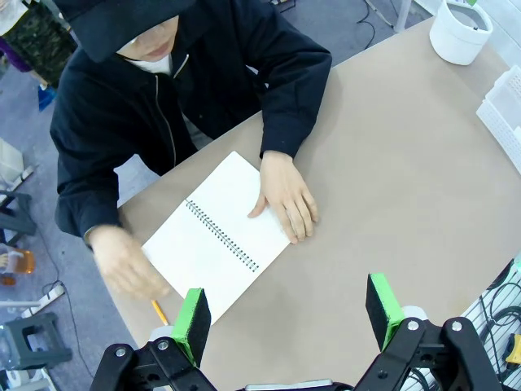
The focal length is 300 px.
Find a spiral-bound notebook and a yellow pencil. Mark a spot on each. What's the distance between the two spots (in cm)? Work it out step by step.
Spiral-bound notebook: pixel (208, 248), depth ≈ 55.7 cm
Yellow pencil: pixel (155, 303), depth ≈ 54.5 cm
Offset in the image plane ≈ 16.2 cm
Depth offset = 55.7 − 54.5 = 1.2 cm
Distance = √(offset in the image plane² + depth offset²) = √(16.2² + 1.2²) = 16.2 cm
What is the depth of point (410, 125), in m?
0.564
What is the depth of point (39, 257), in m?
1.551
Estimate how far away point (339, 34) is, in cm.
169.5
